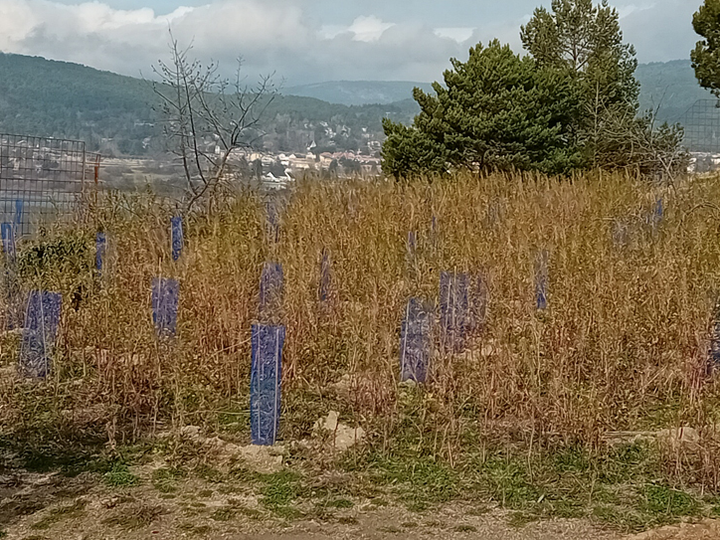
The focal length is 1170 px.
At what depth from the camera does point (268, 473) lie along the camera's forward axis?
5.02 metres

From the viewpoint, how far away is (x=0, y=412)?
18.9 feet

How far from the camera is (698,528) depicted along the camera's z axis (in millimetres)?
4244

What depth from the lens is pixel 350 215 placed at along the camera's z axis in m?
10.6

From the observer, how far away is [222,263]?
8523 millimetres

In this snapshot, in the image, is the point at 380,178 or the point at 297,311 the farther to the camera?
the point at 380,178

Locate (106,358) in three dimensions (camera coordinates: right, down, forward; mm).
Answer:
(-1338, 470, 6199)

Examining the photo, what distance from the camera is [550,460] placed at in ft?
16.6

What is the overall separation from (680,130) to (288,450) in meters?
15.1

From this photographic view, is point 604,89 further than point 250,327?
Yes

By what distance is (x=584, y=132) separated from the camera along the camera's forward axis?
58.6ft

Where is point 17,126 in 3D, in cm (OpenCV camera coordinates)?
(-2196, -914, 7592)

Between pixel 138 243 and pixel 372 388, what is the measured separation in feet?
13.0

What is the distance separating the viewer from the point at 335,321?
7.06 m

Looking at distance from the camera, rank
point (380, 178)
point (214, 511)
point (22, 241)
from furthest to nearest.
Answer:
point (380, 178)
point (22, 241)
point (214, 511)

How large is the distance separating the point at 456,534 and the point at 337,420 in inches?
55.8

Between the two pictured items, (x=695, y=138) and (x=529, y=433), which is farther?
(x=695, y=138)

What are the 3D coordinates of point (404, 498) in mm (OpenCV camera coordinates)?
(178, 923, 4694)

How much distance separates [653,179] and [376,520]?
8.95m

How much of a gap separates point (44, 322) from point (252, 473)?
7.02ft

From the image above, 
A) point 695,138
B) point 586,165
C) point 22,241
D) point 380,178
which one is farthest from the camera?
point 695,138

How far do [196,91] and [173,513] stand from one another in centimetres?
941

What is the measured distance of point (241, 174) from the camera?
40.2 feet
